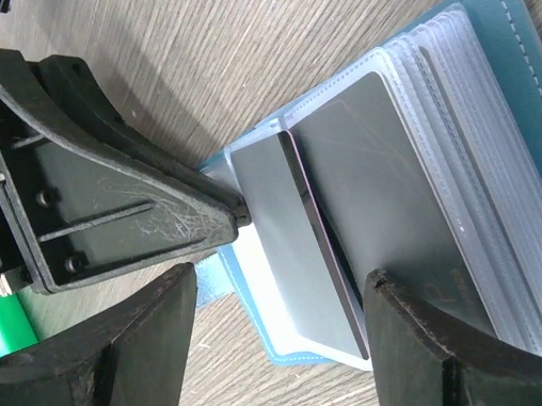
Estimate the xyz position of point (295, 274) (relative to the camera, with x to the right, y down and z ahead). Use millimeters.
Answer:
(9, 28, 177)

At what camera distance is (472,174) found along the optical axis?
0.119 metres

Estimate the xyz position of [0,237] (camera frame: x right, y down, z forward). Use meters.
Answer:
(-0.108, 0.014, 0.187)

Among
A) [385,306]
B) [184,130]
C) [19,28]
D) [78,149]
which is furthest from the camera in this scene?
[19,28]

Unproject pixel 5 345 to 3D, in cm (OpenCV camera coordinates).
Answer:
(-24.6, 13.3, 42.9)

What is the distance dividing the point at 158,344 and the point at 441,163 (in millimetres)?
83

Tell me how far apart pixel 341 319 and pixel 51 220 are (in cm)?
12.2

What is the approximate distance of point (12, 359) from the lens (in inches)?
3.00

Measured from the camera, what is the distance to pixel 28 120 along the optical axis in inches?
6.90

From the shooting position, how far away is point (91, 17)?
239 mm

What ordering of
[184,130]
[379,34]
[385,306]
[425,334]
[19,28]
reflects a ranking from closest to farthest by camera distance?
[425,334] < [385,306] < [379,34] < [184,130] < [19,28]

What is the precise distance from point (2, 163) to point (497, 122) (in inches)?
6.86

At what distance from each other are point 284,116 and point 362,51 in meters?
0.034

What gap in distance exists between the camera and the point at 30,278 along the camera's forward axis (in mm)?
190

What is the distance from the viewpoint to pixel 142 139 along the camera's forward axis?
0.705ft

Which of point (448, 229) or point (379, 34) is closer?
point (448, 229)

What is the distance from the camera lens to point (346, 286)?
0.518 feet

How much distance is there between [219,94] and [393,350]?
13.1 centimetres

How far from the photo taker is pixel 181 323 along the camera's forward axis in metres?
0.131

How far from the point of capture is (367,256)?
148mm

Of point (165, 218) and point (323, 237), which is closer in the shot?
point (323, 237)

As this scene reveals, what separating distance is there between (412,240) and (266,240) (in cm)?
7.1
